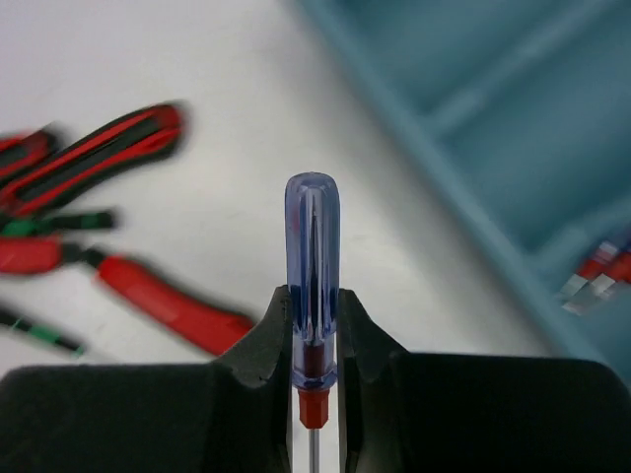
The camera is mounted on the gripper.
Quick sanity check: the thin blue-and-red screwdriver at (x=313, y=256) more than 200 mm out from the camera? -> nope
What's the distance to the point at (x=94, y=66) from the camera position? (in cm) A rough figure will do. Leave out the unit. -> 30
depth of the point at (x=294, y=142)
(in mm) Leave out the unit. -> 311
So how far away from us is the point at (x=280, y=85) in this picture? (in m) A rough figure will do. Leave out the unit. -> 0.31
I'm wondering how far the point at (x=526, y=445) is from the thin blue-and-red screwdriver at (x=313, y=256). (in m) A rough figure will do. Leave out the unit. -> 0.10
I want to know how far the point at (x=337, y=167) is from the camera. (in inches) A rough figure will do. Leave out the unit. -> 12
